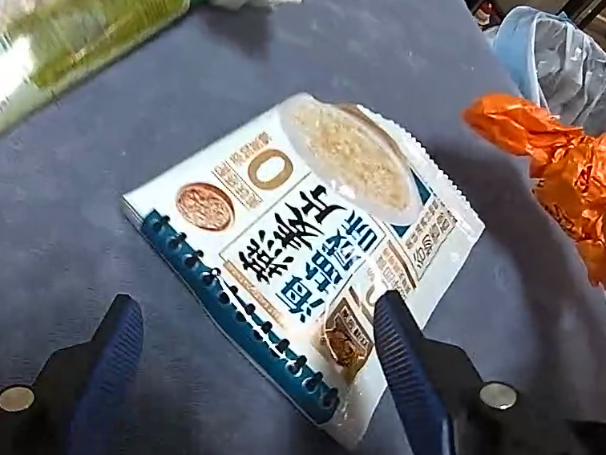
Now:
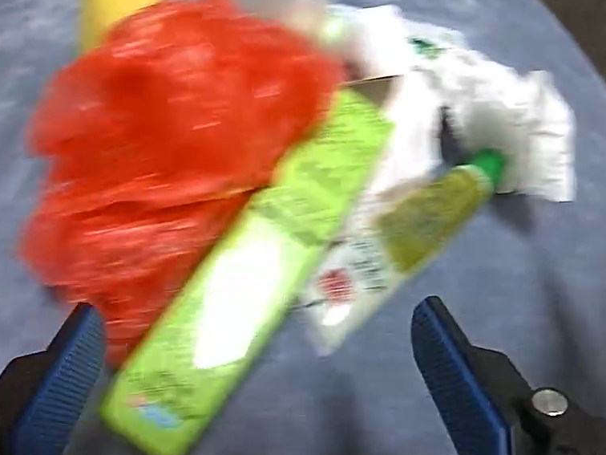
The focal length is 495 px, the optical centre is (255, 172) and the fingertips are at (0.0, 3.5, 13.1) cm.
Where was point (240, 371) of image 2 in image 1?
out of view
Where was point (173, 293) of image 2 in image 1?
out of view
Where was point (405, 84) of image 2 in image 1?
out of view
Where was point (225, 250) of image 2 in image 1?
out of view
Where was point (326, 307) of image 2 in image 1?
out of view
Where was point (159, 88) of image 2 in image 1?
out of view
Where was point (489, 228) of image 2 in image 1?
[196, 45]
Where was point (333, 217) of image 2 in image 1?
out of view
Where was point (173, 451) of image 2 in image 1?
out of view
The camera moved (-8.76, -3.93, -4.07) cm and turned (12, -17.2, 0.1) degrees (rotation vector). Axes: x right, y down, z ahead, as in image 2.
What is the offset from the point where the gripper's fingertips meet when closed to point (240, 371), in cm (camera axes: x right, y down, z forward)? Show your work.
Same point in image 1: out of view, so can't triangulate
Depth by eye ≈ 14.1 cm
Right of the camera ≈ -0.5 cm
Down from the camera ≈ 6.0 cm
From the fingertips = (right, down, depth) − fingertips = (-0.5, 6.0, 14.1) − (0.0, 3.5, 13.1) = (-0.5, 2.5, 1.0) cm
If I closed now, would that point be between the fingertips? no
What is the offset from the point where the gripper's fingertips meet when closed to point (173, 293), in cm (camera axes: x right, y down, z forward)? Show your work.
Same point in image 1: out of view, so can't triangulate
Depth by eye ≈ 14.8 cm
Right of the camera = (x − centre x) × depth ÷ focal length = (173 − 255) × 14.8 ÷ 495 = -2.5 cm
Down from the camera = (y − centre y) × depth ÷ focal length = (293 − 172) × 14.8 ÷ 495 = 3.6 cm
From the fingertips = (right, down, depth) − fingertips = (-2.5, 3.6, 14.8) − (0.0, 3.5, 13.1) = (-2.5, 0.1, 1.7) cm
If I closed now, would that point be between the fingertips? no
